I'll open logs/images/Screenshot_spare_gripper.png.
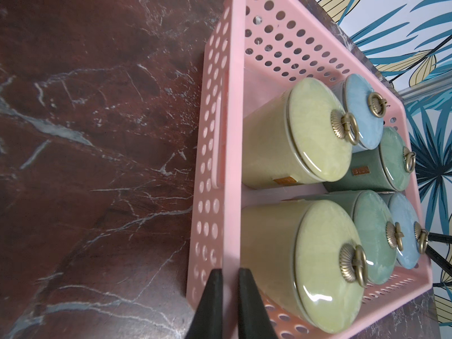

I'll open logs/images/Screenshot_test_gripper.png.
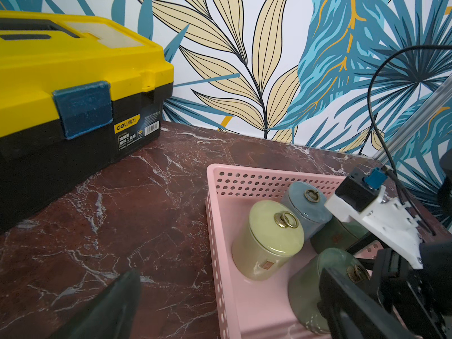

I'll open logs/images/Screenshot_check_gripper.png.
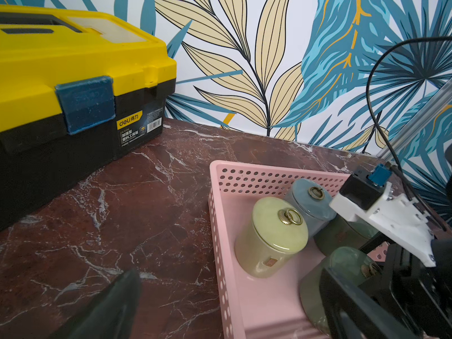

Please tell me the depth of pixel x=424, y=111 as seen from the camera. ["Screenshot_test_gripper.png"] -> About 656 mm
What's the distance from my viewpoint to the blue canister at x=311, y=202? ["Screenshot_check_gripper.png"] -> About 294 mm
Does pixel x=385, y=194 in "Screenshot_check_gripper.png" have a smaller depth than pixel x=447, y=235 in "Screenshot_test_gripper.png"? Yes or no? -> Yes
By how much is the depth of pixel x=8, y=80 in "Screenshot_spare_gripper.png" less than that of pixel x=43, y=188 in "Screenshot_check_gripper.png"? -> 132 mm
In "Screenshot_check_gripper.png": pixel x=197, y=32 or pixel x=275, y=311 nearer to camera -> Pixel x=275, y=311
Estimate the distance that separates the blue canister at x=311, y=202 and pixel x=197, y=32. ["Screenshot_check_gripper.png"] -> About 405 mm
